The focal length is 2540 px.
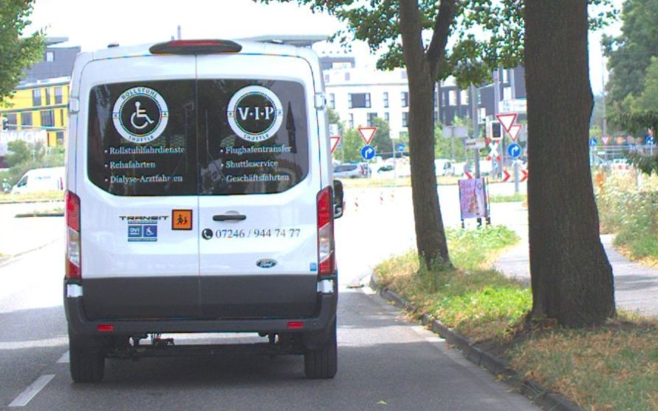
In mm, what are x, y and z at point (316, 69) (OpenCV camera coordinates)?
(-88, -949, 17765)

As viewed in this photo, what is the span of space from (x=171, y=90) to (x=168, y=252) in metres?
1.12

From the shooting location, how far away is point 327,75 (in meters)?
17.8

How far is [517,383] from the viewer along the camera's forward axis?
1898 centimetres

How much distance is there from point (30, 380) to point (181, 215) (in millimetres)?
3244

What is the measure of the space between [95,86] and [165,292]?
1526 millimetres

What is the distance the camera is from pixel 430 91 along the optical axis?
33.1 m

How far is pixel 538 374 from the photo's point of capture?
18.3 m

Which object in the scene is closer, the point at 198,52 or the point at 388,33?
the point at 198,52

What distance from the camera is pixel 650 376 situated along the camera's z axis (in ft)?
56.1

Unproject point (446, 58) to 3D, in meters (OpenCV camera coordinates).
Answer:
(1.53, -1.90, 33.15)

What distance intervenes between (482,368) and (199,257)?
3976 mm

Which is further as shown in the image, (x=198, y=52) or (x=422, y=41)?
(x=422, y=41)

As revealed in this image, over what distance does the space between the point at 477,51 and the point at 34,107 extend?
21.8 meters

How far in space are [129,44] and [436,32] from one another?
15.6m

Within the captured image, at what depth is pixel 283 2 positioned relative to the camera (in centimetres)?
3370

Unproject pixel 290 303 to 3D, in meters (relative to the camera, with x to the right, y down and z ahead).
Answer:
(-0.27, 0.68, 17.60)

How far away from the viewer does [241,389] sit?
19.0 meters

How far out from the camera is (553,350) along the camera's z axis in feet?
64.4

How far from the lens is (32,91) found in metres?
54.2
